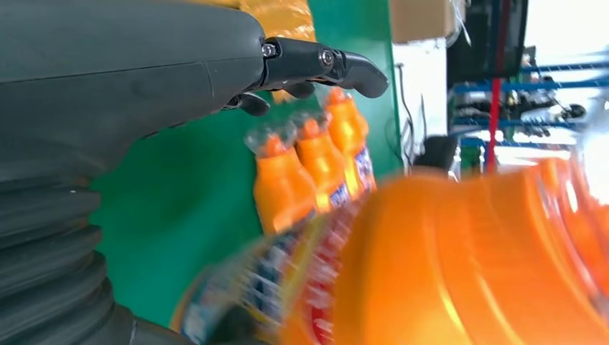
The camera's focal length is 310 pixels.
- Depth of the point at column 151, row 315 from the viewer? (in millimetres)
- 284mm
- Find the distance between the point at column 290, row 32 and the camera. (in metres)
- 0.381m
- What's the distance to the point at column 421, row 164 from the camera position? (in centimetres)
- 84.6cm
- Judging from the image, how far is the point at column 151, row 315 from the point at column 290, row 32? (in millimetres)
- 344mm
